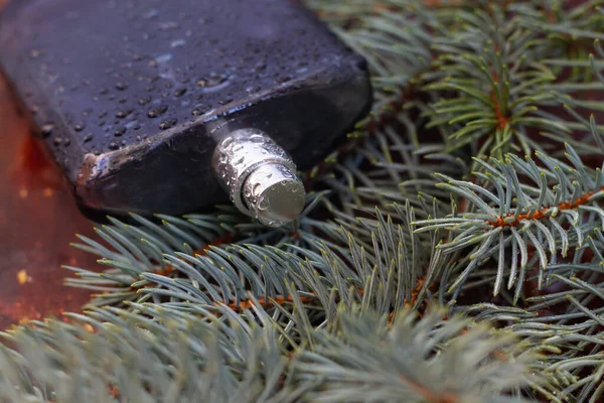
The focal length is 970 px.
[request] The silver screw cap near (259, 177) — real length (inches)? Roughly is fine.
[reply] about 1 in
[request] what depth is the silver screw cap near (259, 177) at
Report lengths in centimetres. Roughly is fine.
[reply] about 21 cm
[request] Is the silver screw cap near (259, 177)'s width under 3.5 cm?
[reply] yep
